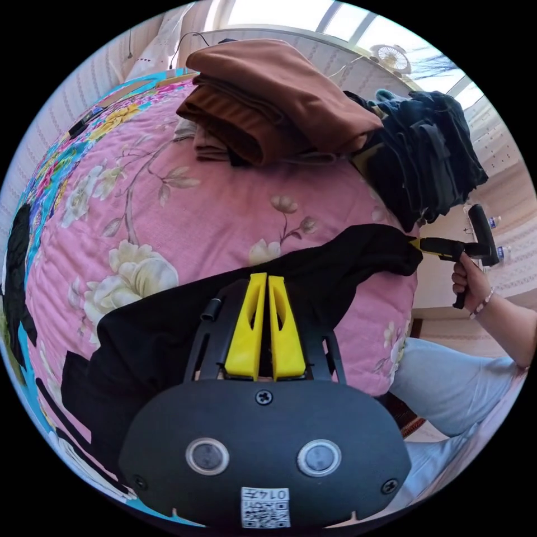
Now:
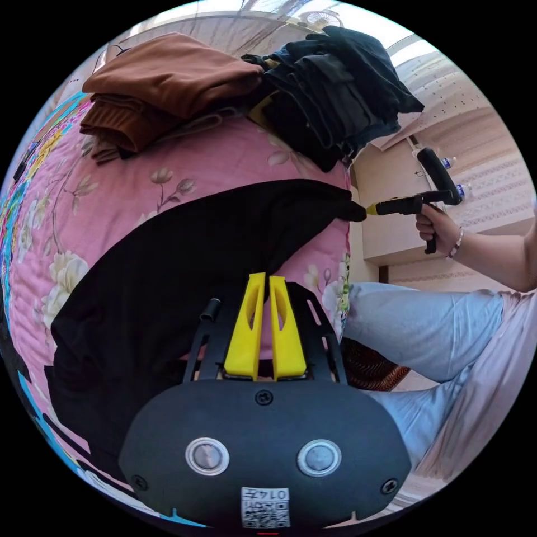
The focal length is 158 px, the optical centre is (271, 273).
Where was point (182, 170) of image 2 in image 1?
[305, 206]
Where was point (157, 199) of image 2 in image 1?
[279, 229]
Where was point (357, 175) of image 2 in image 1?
hidden
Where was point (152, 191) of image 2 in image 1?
[274, 217]
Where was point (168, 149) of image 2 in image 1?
[286, 175]
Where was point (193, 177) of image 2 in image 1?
[315, 216]
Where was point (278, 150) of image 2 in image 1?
[377, 205]
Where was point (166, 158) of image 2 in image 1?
[286, 184]
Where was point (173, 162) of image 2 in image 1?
[293, 192]
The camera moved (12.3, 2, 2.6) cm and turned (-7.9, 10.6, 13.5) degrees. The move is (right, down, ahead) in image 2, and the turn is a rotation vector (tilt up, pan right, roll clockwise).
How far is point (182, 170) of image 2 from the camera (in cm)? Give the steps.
Match in image 1: (305, 206)
Lens distortion: too large to triangulate
Depth by eye ≈ 20.0 cm
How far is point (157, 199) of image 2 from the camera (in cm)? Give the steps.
Match in image 1: (279, 229)
Lens distortion: too large to triangulate
Depth by eye ≈ 18.6 cm
